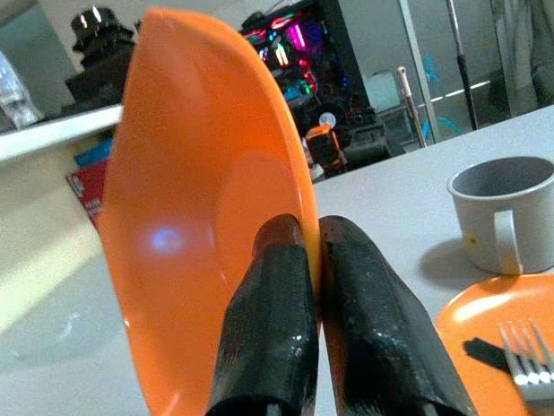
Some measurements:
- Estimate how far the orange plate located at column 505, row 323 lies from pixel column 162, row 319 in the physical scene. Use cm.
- 23.1 centimetres
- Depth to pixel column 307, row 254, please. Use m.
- 0.078 metres
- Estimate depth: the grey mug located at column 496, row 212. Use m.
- 0.293 metres
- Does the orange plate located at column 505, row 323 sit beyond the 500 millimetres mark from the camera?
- no
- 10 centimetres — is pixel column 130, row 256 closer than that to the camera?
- no
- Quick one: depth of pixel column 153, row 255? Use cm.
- 21.5 centimetres
